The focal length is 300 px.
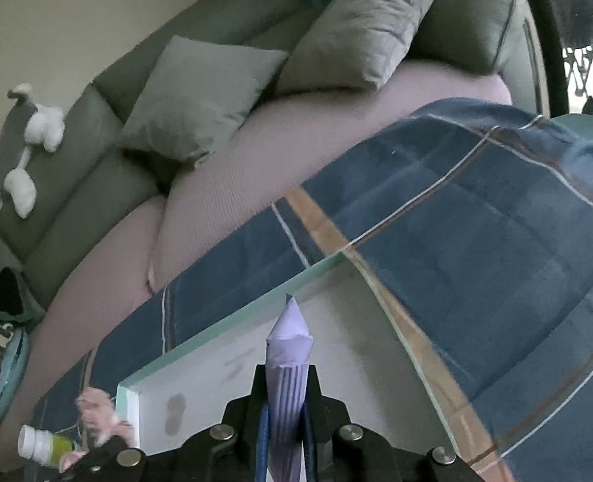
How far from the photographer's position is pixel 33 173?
804 millimetres

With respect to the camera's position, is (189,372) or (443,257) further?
(189,372)

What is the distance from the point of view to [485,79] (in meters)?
0.435

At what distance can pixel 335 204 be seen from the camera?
33.3 centimetres

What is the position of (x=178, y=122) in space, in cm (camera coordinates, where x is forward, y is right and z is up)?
(66.9, -28.1, 30.2)

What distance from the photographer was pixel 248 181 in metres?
0.497

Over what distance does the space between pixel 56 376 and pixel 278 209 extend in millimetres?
624

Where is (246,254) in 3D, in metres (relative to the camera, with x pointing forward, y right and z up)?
(0.359, -0.059, -0.015)

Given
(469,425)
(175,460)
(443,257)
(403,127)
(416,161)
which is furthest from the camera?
(403,127)

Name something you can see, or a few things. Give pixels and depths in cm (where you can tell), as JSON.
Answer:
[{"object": "flat lilac striped packet", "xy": [288, 341], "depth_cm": 8.6}, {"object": "sofa", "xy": [227, 183], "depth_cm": 53.2}, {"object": "plush dog", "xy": [15, 154]}]

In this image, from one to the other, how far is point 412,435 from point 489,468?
2.25 inches

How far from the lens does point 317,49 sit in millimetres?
532

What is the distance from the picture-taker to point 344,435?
0.226 ft

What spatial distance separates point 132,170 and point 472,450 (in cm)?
104.3

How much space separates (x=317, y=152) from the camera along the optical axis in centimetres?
45.3

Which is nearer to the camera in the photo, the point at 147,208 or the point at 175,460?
the point at 175,460

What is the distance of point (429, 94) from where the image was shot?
0.434 metres

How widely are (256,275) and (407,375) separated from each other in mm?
194
